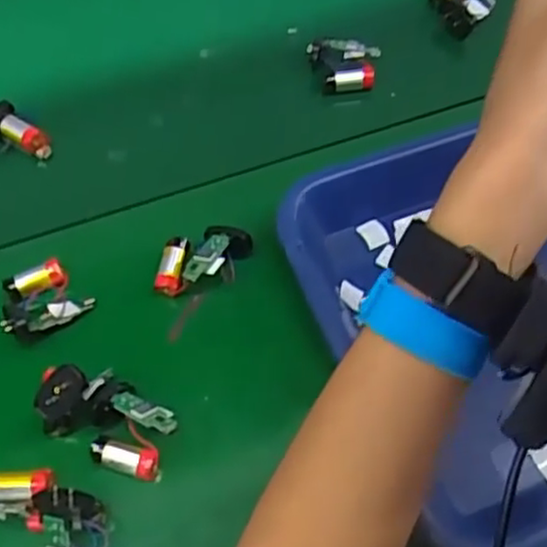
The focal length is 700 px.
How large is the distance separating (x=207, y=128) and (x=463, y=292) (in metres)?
0.33

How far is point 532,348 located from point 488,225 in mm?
47

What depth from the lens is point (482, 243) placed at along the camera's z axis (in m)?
0.25

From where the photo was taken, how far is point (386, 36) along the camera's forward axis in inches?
21.21

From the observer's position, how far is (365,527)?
0.873 feet

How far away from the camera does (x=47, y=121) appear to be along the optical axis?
506mm

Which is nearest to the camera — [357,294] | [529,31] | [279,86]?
[529,31]

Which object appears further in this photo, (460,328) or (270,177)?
(270,177)

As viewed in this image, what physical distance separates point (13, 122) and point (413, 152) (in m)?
0.28

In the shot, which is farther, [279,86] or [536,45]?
[279,86]

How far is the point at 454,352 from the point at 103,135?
0.34 metres

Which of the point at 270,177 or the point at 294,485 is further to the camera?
the point at 270,177

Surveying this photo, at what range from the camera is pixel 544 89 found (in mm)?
251

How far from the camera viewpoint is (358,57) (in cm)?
53.1

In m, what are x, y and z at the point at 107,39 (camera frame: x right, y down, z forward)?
(-0.246, -0.347, 1.043)

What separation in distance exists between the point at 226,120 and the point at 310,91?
7.0cm

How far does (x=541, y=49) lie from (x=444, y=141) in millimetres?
203

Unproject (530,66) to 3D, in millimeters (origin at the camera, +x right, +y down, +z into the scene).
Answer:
(95, -76, 259)

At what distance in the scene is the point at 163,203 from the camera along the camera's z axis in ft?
1.57

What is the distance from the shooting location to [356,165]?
45.2cm

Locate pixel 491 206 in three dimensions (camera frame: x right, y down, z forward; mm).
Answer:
(79, -24, 254)

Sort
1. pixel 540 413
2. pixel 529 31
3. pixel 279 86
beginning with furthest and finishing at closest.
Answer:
pixel 279 86, pixel 529 31, pixel 540 413

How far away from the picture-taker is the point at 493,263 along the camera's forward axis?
255 millimetres
